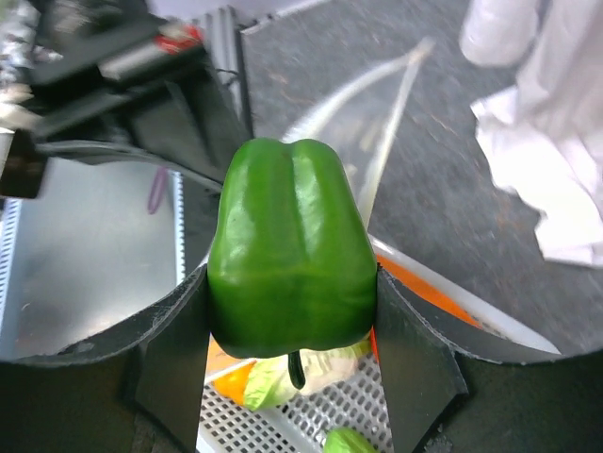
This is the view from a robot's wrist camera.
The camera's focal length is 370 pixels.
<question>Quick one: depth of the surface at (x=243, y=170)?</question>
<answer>13.7 cm</answer>
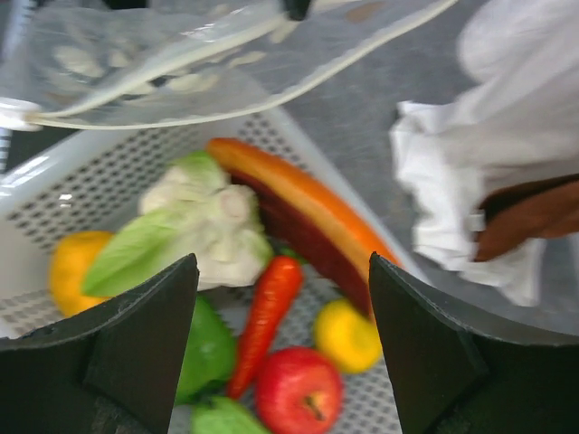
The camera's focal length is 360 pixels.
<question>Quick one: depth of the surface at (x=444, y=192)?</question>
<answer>48.6 cm</answer>
